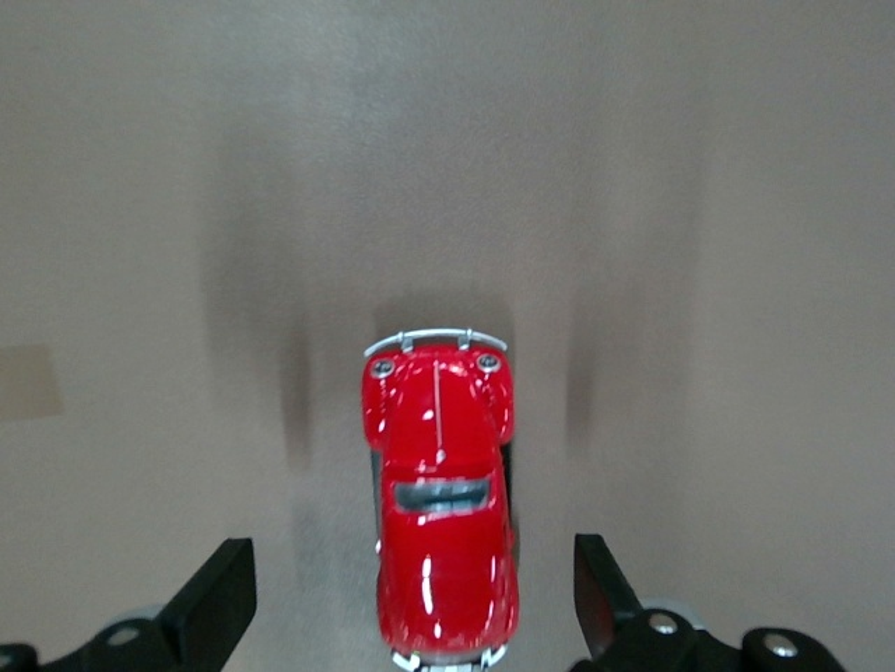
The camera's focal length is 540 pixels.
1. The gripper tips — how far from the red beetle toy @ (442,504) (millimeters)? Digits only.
27
